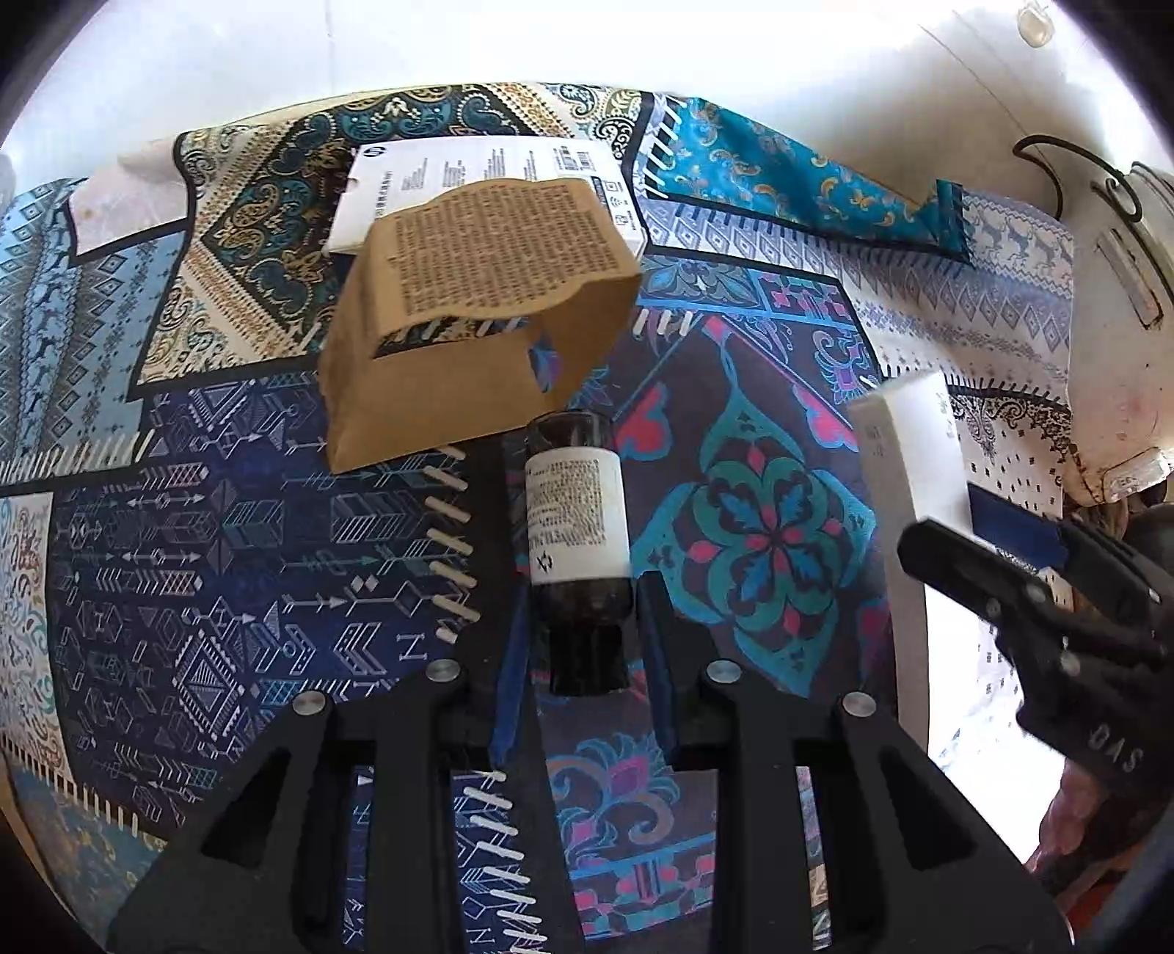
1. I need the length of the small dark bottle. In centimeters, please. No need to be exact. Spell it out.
seven centimetres
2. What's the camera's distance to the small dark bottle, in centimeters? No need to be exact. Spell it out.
eleven centimetres
